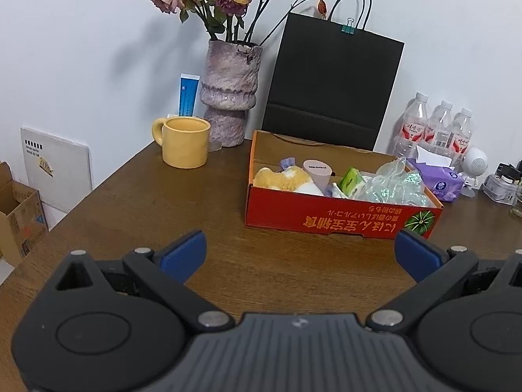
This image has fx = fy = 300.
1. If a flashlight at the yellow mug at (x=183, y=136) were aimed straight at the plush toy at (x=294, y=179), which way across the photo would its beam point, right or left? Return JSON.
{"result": "right"}
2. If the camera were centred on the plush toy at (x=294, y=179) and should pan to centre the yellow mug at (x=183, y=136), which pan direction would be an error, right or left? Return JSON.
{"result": "right"}
